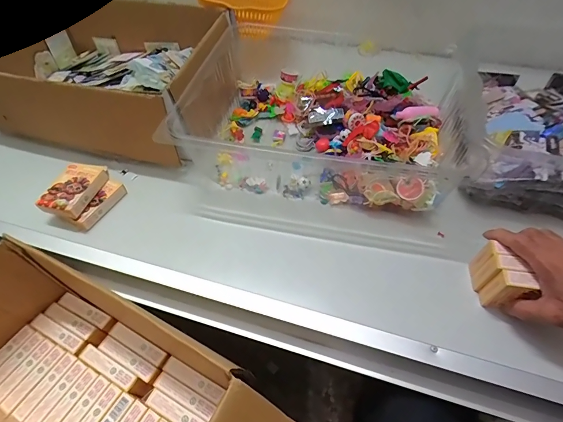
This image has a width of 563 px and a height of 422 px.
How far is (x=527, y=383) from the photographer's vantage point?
15.30 inches

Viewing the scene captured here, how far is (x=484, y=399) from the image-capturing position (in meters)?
0.428

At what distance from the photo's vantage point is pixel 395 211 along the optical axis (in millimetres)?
538

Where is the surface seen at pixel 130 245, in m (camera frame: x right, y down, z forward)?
(-0.245, 0.056, 0.547)

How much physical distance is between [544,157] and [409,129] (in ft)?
0.710

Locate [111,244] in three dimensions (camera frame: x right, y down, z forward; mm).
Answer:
(-274, 54, 544)

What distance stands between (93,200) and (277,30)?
0.501m

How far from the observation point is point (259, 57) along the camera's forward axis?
0.773 meters

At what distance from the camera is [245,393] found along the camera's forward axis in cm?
31.2

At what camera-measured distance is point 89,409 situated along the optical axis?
16.90 inches

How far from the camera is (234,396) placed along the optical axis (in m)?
0.308

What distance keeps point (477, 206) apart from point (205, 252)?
45.3 cm

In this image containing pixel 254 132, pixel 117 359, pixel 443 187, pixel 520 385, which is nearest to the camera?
pixel 520 385

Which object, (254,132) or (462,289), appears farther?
(254,132)

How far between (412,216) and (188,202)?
14.24 inches

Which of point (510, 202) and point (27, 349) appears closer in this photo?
point (27, 349)

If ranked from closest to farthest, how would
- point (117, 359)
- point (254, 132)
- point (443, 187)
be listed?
point (117, 359) → point (443, 187) → point (254, 132)

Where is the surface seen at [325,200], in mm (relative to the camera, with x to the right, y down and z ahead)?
(73, -17, 557)

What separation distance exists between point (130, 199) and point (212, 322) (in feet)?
0.816

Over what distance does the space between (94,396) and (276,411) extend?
0.881 feet

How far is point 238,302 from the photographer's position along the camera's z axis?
1.488 feet

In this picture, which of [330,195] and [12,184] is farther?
[12,184]

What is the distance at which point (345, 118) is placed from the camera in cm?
61.9
